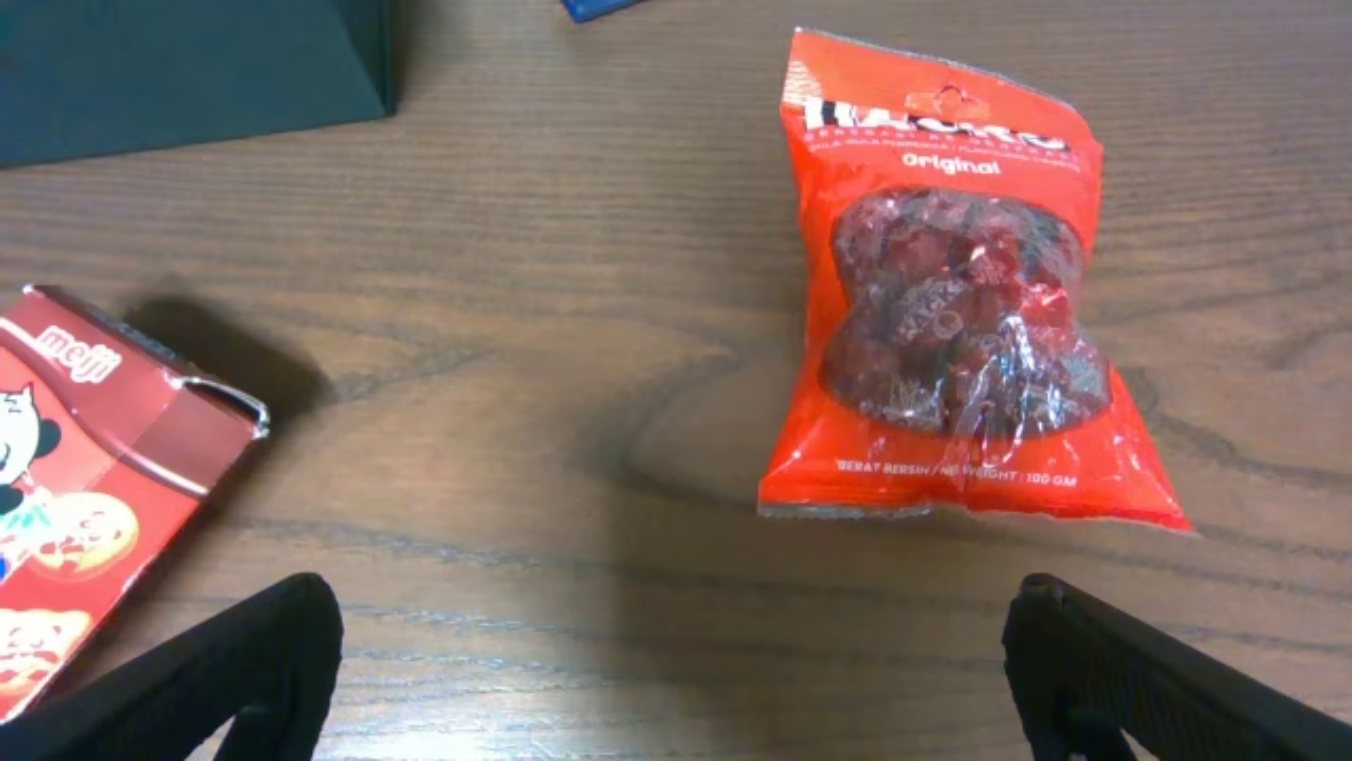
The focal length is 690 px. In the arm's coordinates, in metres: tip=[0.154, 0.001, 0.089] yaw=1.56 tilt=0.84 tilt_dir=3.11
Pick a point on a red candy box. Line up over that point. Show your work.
Red candy box: at (85, 487)
Spot straight below the gripper: (662, 651)
Offset right in the image ≈ -0.136 m
Offset up in the image ≈ 0.034 m
Image right, in the arm's axes = (cos(yaw), sin(yaw)) = (cos(1.56), sin(1.56)) = (0.011, 1.000)
Image up, in the arm's axes = (-sin(yaw), cos(yaw)) = (-1.000, 0.011)
Move = offset right × image right + offset up × image up = -0.136 × (0.011, 1.000) + 0.034 × (-1.000, 0.011) = (-0.035, -0.136) m
New position = tip + move = (0.154, 0.001) + (-0.035, -0.136) = (0.119, -0.135) m
Length of the move = √((-0.035)² + (-0.136)²) = 0.140 m
Lined up to begin with (within 0.02 m)? 0.140 ≥ 0.02, so no
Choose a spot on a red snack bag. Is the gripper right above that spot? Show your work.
Red snack bag: at (953, 297)
Spot straight below the gripper: (662, 651)
Offset right in the image ≈ 0.077 m
Offset up in the image ≈ 0.090 m
Image right, in the arm's axes = (cos(yaw), sin(yaw)) = (cos(1.56), sin(1.56)) = (0.011, 1.000)
Image up, in the arm's axes = (-sin(yaw), cos(yaw)) = (-1.000, 0.011)
Move = offset right × image right + offset up × image up = 0.077 × (0.011, 1.000) + 0.090 × (-1.000, 0.011) = (-0.089, 0.078) m
New position = tip + move = (0.154, 0.001) + (-0.089, 0.078) = (0.065, 0.079) m
Length of the move = √((-0.089)² + 0.078²) = 0.118 m
Lined up (within 0.02 m)? 0.118 ≥ 0.02, so no
